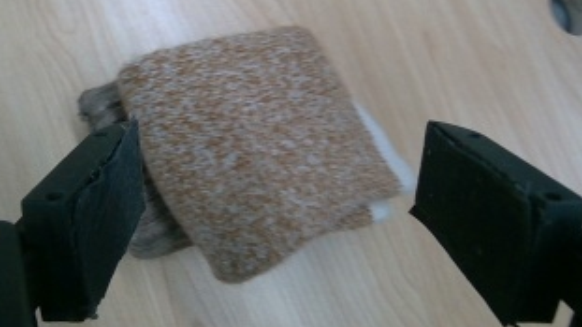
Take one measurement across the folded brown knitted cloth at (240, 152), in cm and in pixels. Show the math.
True size ≈ 8.8 cm
Endpoints: (191, 44), (288, 254)
Size in pixels = √((288 − 191)² + (254 − 44)²) = 231 px
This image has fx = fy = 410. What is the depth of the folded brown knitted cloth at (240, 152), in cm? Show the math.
Depth = focal length × true size / size in pixels = 410 × 8.8 / 231 = 15.6 cm
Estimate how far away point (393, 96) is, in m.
0.273
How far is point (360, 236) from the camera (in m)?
0.249
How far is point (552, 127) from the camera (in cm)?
31.0
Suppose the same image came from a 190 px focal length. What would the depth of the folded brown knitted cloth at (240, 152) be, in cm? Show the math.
Depth = focal length × true size / size in pixels = 190 × 8.8 / 231 = 7.2 cm
